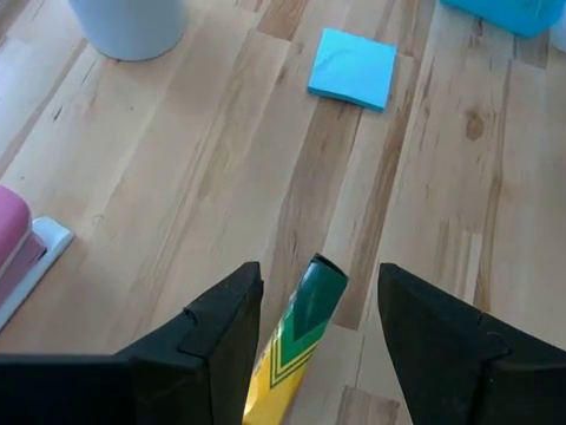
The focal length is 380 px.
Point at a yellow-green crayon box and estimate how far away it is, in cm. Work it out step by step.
Pixel: (295, 337)
Opposite edges: (272, 335), (312, 354)
Size in the image = sqrt((312 - 272)^2 + (354 - 335)^2) = 44 px
Physical size: about 2.7 cm
Distance = focal length * physical size / size in the image = 380 * 2.7 / 44 = 23.3 cm
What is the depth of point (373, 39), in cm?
39.9
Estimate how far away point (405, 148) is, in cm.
36.2
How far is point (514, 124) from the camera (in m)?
0.385
